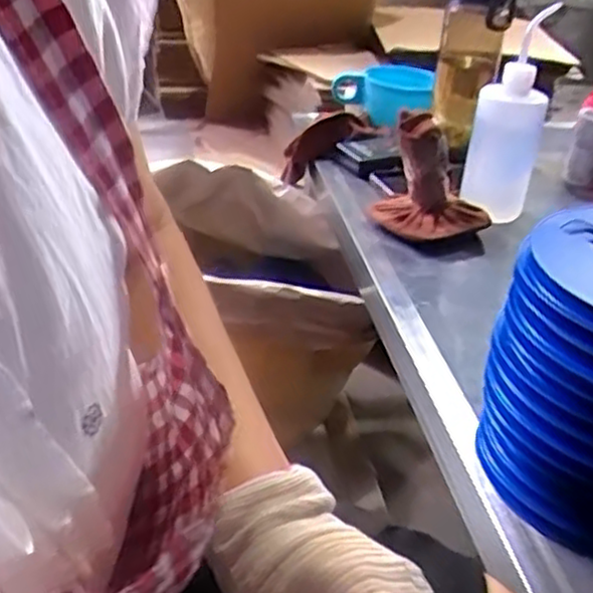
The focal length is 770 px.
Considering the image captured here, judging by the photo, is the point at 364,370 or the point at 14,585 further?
the point at 364,370

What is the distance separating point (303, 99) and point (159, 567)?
6.225 ft

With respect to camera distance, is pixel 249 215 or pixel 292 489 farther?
pixel 249 215

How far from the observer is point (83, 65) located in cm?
26.5

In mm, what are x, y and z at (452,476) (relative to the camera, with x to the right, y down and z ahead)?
(110, 127, 528)

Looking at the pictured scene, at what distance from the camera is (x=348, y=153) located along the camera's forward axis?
0.982 m

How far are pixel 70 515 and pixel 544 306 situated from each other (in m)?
0.274

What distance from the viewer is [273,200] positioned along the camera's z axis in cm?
102.1

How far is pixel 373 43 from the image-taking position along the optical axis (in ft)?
7.684

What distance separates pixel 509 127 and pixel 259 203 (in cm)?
33.4

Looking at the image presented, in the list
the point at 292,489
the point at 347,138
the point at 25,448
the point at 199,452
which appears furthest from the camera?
the point at 347,138

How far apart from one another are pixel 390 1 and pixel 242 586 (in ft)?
7.543

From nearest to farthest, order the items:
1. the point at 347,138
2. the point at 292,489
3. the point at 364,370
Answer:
the point at 292,489 < the point at 347,138 < the point at 364,370

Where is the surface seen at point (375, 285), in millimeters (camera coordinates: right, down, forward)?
(76, -10, 733)

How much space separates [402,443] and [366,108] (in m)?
0.510

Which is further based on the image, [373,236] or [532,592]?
[373,236]

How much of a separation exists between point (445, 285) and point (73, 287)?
0.709 metres

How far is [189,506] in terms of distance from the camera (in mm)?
329

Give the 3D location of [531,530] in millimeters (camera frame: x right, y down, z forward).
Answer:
(143, 143, 455)

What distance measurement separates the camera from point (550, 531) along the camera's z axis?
0.455 metres

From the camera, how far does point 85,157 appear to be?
0.267 metres

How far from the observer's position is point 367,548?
334 millimetres

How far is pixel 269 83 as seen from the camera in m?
2.490
